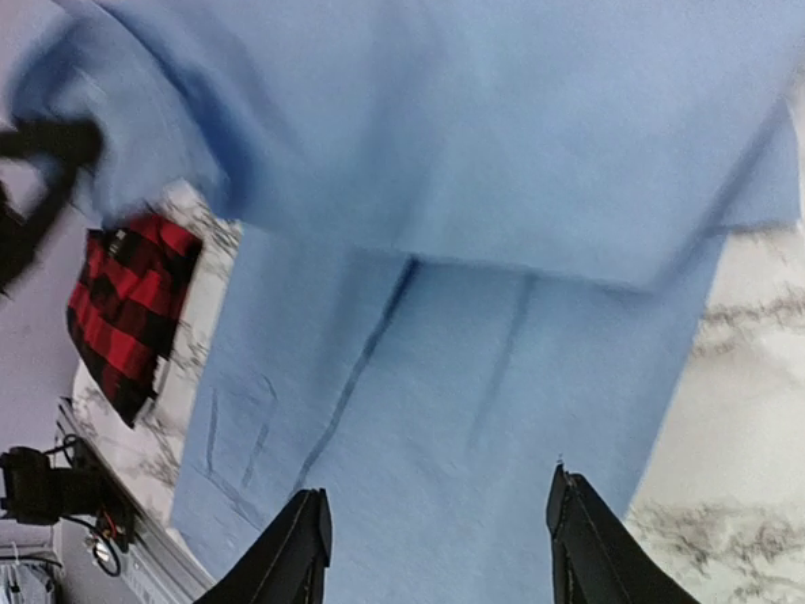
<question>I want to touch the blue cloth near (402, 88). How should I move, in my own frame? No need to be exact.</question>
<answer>The blue cloth is 1 cm to the left, 8 cm up and 14 cm forward.</answer>
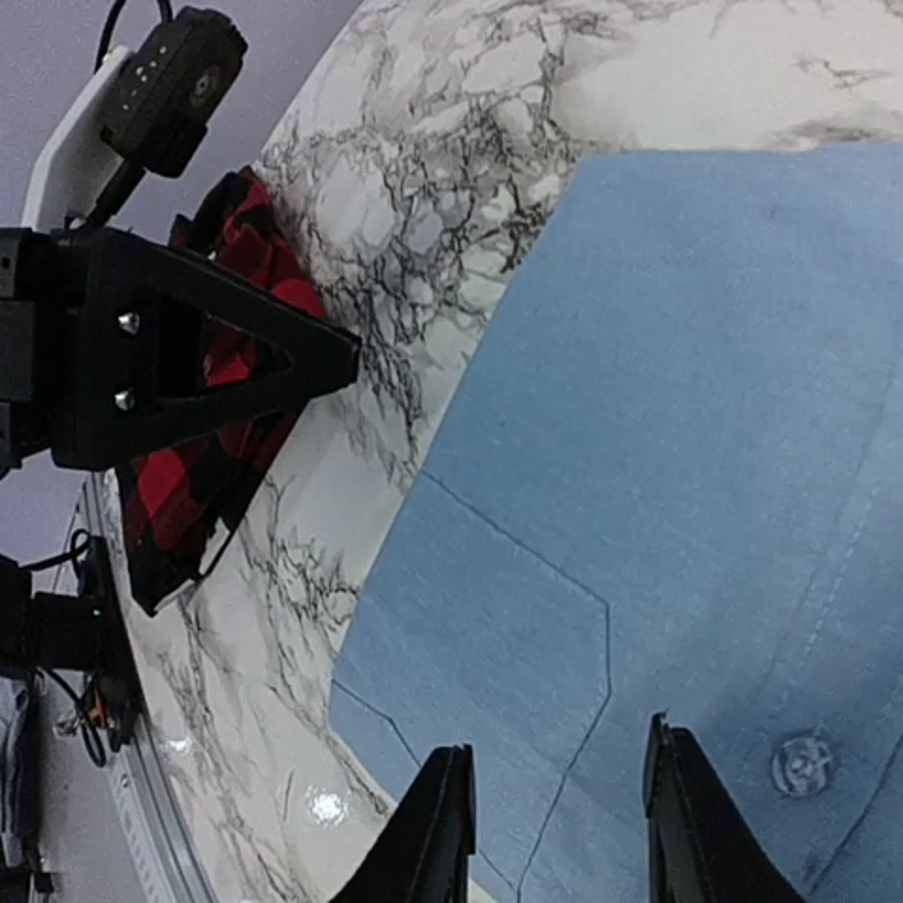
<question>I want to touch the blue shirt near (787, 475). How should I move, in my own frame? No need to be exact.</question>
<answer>The blue shirt near (787, 475) is 6 cm to the right, 2 cm up and 6 cm forward.</answer>
